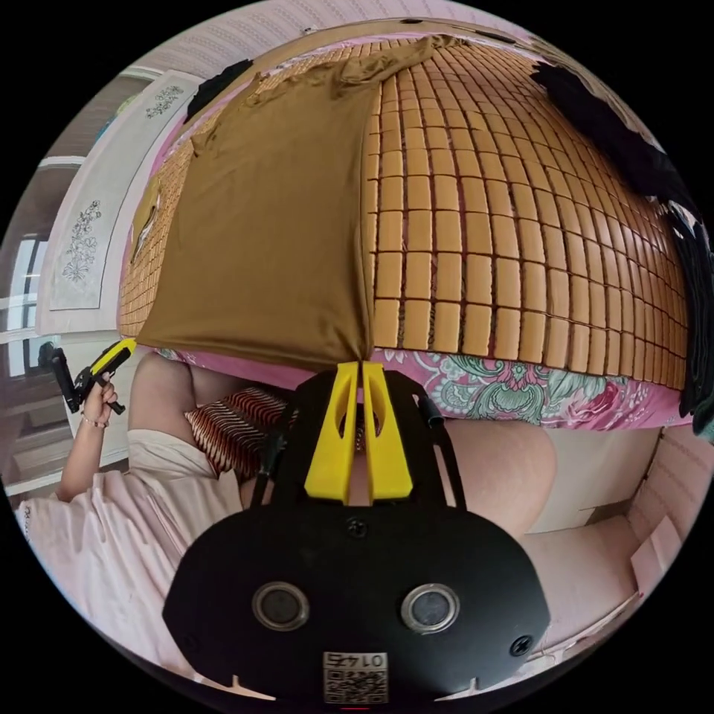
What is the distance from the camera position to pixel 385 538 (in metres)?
0.041

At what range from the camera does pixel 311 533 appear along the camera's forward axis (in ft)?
0.136
